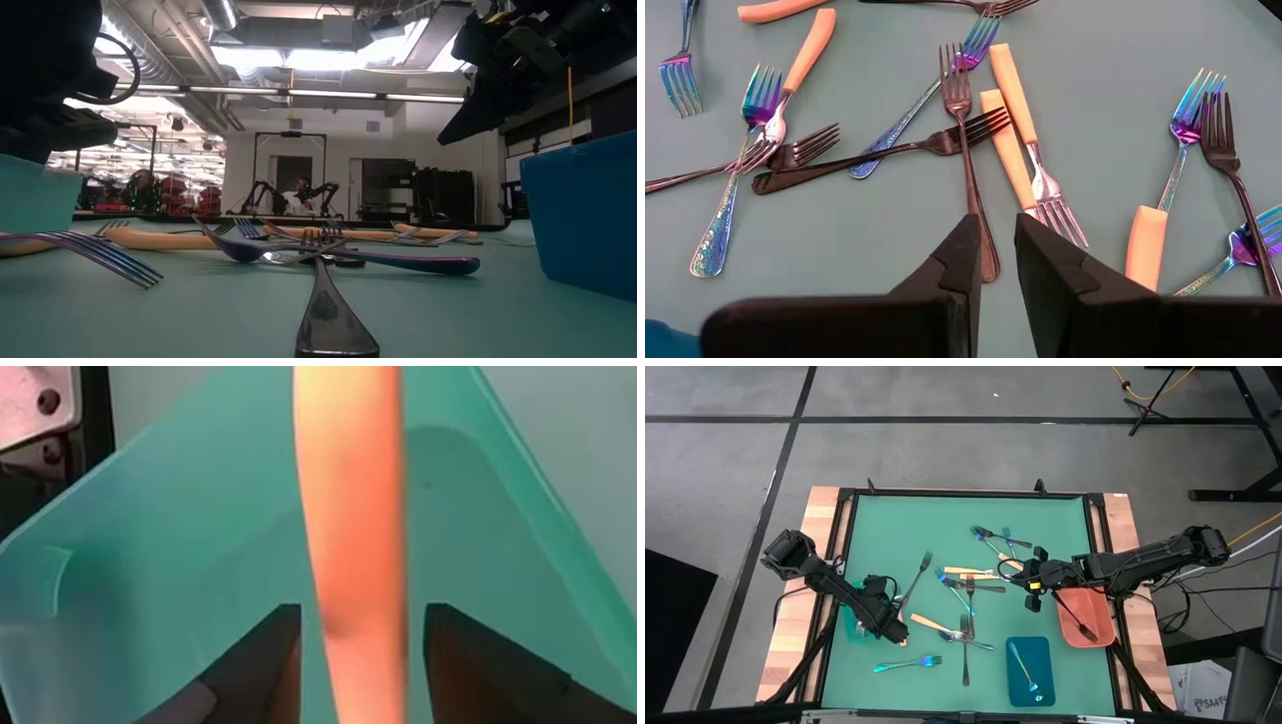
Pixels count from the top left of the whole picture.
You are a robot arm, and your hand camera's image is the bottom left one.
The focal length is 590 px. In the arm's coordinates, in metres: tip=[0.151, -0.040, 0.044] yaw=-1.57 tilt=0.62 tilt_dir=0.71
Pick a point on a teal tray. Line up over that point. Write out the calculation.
Teal tray: pixel (156, 591)
Going straight down, the gripper lands at: (438, 613)
Error right in the picture ≈ -0.100 m
Error up in the picture ≈ 0.005 m
Picture right, in the arm's axes = (cos(yaw), sin(yaw)) = (cos(-1.57), sin(-1.57)) = (0.001, -1.000)
Picture up, in the arm's axes = (-sin(yaw), cos(yaw)) = (1.000, 0.001)
Move = error right × picture right + error up × picture up = -0.100 × (0.001, -1.000) + 0.005 × (1.000, 0.001) = (0.005, 0.100) m
New position = tip + move = (0.151, -0.040) + (0.005, 0.100) = (0.156, 0.060) m
Length of the move = √(0.005² + 0.100²) = 0.100 m
Lined up before moving (within 0.02 m)? 0.100 ≥ 0.02, so no
